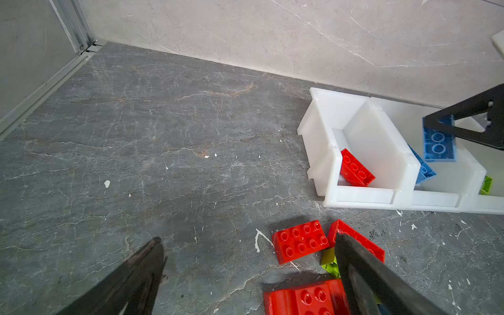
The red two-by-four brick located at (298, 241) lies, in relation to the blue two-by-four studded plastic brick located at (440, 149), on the left side of it in the image.
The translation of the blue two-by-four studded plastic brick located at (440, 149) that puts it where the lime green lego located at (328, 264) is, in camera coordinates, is 17.4 cm to the left, 12.6 cm down and 4.0 cm back.
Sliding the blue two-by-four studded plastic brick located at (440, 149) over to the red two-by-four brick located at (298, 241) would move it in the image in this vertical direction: down.
